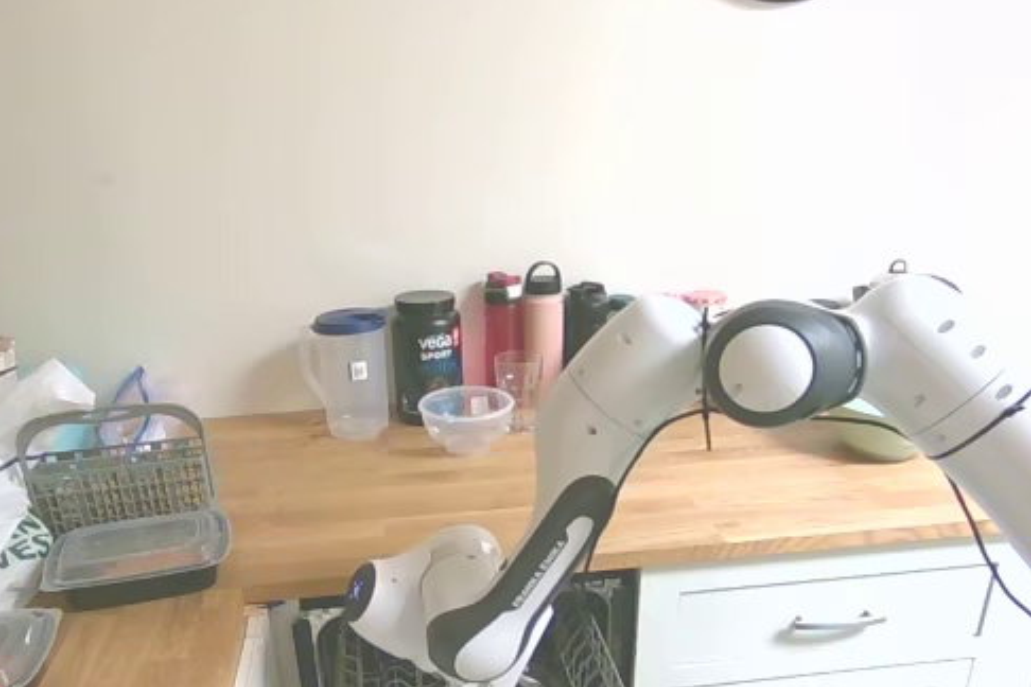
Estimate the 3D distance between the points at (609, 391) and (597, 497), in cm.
9.7
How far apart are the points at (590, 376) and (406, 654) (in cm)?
37.7
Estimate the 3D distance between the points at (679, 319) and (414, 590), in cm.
39.4
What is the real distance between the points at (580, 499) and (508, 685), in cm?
35.5
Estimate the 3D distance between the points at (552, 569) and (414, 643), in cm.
20.8
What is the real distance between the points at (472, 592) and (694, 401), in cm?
28.3
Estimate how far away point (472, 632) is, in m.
0.81
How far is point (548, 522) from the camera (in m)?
0.77
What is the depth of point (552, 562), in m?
0.78
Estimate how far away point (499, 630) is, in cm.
80.8
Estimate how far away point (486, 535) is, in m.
0.92
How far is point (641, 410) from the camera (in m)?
0.75
